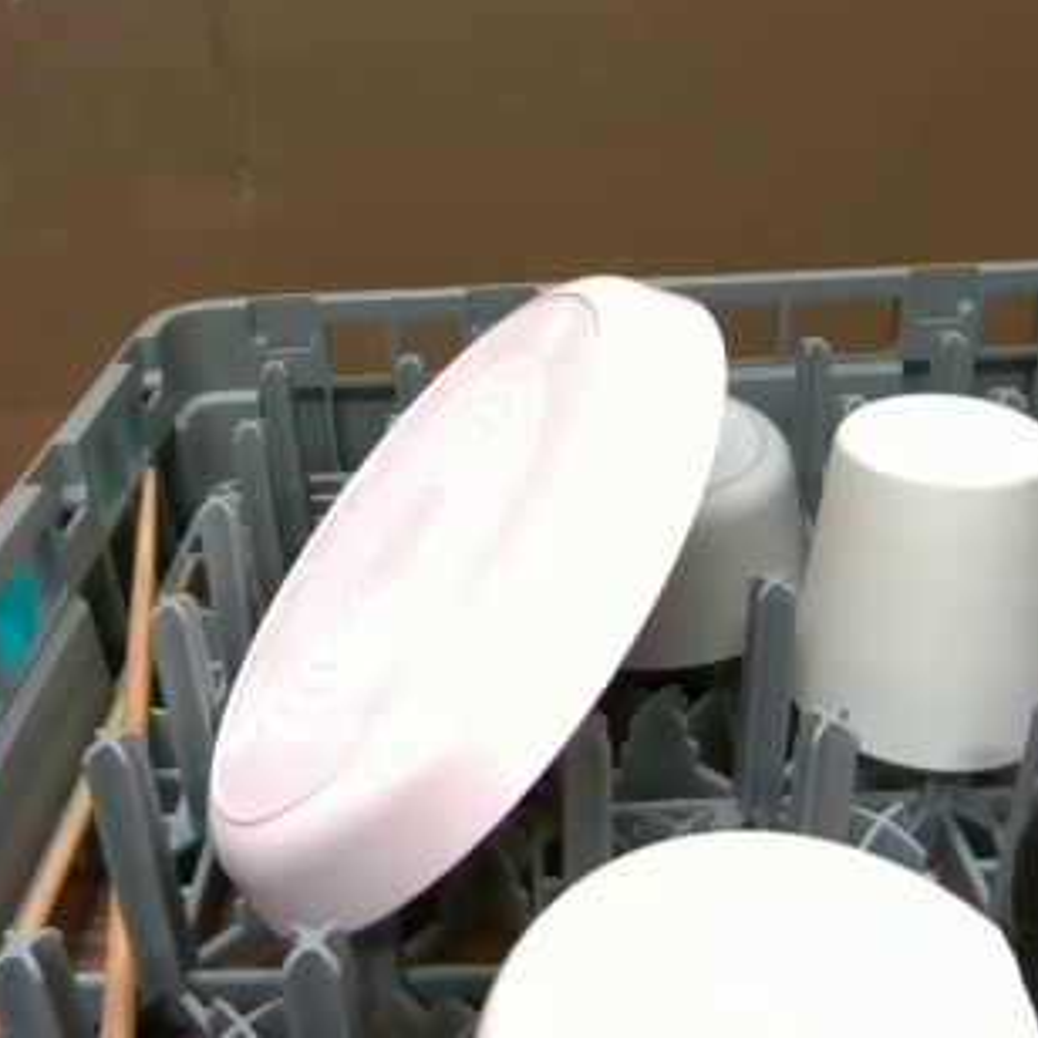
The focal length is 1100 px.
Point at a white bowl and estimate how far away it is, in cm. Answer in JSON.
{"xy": [449, 628], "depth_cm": 21.9}
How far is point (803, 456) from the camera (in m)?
0.490
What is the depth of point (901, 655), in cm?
28.5
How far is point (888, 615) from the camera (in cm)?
28.5
